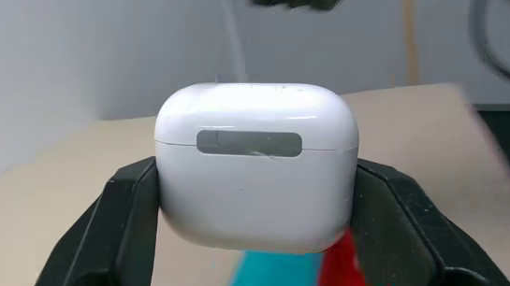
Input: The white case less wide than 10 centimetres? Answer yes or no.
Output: yes
